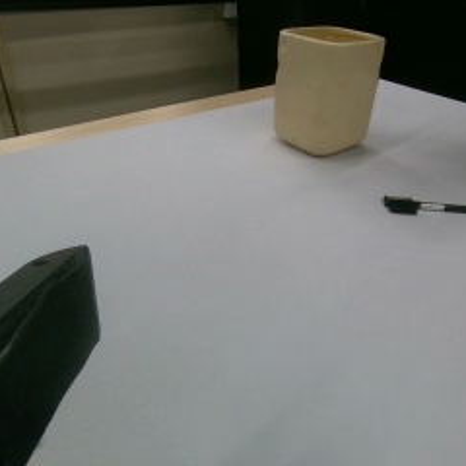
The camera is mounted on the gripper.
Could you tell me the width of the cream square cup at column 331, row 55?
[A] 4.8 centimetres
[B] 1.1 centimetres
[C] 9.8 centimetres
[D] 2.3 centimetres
[C] 9.8 centimetres
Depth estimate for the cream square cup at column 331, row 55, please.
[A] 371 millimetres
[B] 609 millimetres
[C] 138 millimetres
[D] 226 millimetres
[A] 371 millimetres
